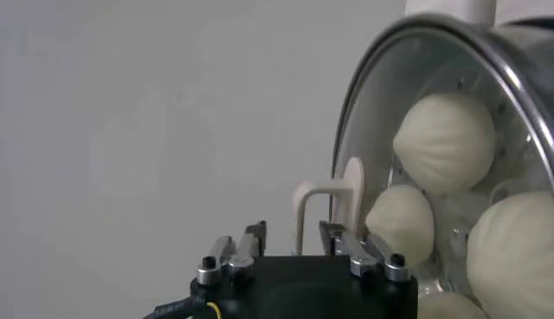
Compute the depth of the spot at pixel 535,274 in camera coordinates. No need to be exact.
12 centimetres
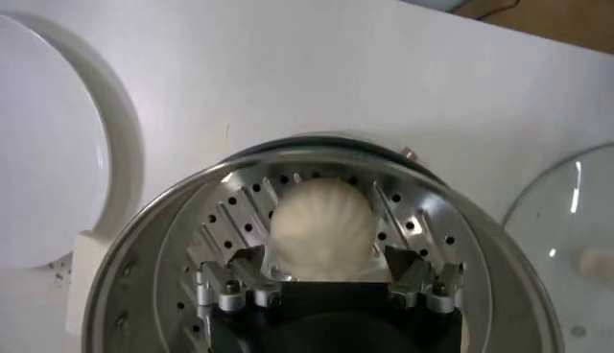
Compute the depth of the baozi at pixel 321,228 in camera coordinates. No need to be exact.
23 centimetres
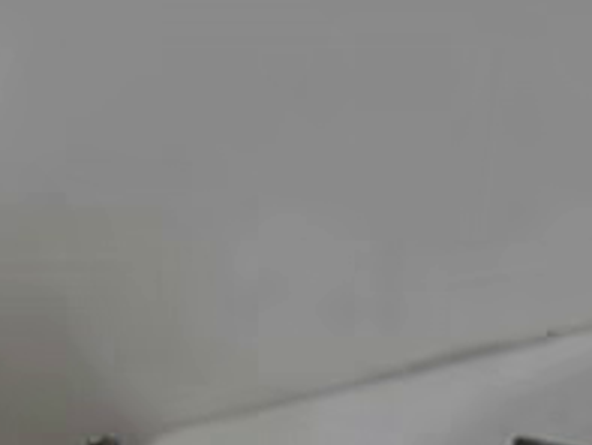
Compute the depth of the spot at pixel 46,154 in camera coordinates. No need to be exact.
74 centimetres
